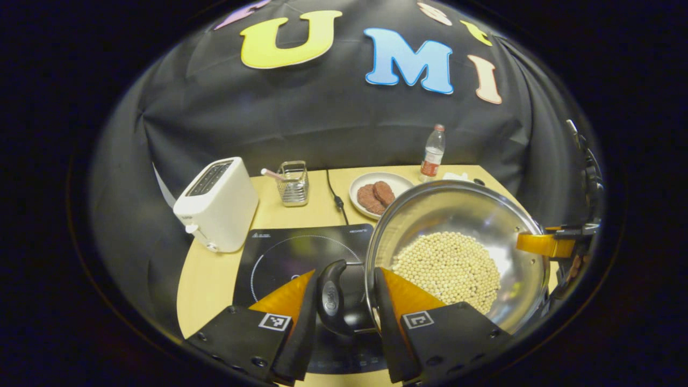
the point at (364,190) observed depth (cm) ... 51.1
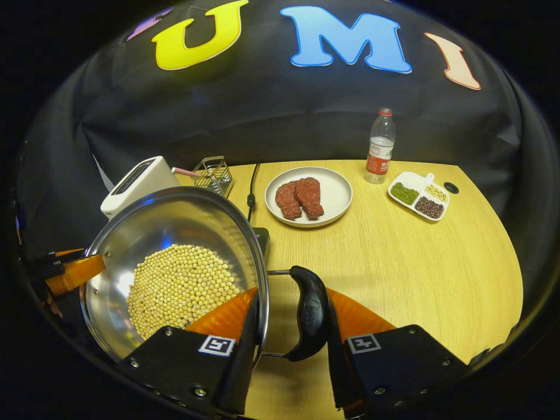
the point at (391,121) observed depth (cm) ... 33.1
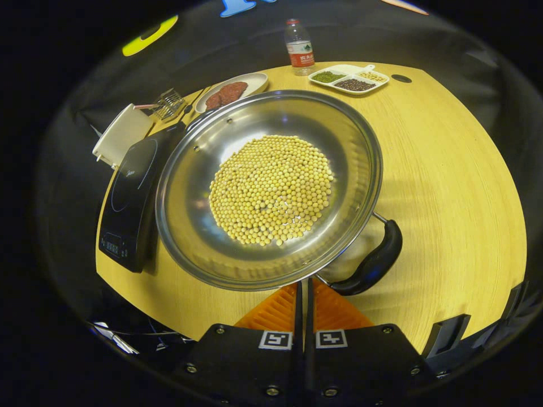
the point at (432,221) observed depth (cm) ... 14.8
